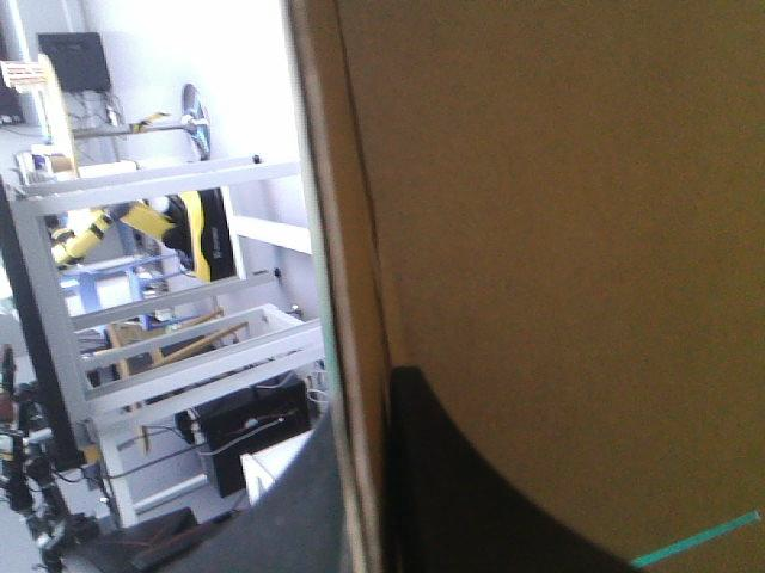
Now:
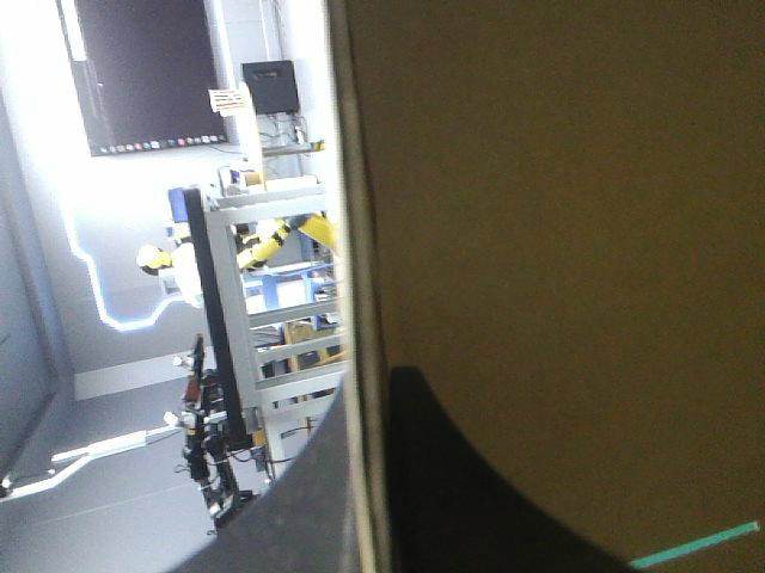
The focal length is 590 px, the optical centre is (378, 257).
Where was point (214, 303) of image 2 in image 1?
[29, 307]
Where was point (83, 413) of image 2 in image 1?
out of view
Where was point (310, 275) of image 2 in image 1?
[134, 270]
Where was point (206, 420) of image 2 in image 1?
[25, 442]
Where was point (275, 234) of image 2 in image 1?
[93, 226]
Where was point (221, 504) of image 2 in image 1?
[50, 533]
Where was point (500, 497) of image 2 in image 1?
on the gripper
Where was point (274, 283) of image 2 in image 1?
[92, 282]
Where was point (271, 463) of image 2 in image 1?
[108, 479]
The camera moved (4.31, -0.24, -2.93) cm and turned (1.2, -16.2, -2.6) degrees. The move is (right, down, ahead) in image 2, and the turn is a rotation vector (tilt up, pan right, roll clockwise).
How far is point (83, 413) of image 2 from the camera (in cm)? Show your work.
Match in image 1: out of view, so can't triangulate
Estimated depth ≈ 458.7 cm
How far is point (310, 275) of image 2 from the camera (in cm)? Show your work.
Match in image 1: (134, 270)
Lens distortion: small
With the camera's turn undone = (134, 270) rotated by (-1.2, 16.2, 2.6) degrees = (313, 274)
Disparity in x = 313 − 310 = 3 px, too small to triangulate
Estimated depth ≈ 430.4 cm
